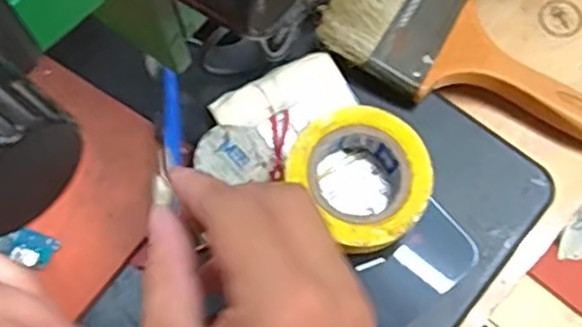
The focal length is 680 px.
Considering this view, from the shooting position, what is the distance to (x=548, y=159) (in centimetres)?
35.2

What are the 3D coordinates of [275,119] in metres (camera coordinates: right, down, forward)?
(-0.007, -0.021, 0.328)

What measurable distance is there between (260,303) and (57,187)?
0.276 feet

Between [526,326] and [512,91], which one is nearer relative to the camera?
[512,91]

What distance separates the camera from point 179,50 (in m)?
0.28

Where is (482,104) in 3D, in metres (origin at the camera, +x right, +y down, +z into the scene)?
(0.099, -0.030, 0.357)

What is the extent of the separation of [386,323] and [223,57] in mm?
155

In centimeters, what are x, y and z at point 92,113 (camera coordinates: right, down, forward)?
(-9.9, -2.4, 34.4)

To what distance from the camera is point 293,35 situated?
0.33 m

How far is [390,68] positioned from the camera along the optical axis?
332 millimetres

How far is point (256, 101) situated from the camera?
33.0cm

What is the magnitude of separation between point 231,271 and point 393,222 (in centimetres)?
9.9

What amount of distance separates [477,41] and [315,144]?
0.11 metres

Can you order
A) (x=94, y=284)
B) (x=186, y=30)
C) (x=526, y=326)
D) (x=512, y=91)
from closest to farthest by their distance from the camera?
(x=186, y=30) < (x=94, y=284) < (x=512, y=91) < (x=526, y=326)

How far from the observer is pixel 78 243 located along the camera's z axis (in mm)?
317

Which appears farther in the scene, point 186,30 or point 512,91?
point 512,91

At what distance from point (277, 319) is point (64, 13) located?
0.369 feet

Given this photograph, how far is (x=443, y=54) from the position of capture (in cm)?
34.2

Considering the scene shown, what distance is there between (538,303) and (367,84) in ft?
1.52

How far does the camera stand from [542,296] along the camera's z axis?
70.9cm

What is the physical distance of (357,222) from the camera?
0.30m

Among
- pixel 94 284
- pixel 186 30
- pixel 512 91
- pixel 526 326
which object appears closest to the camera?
pixel 186 30
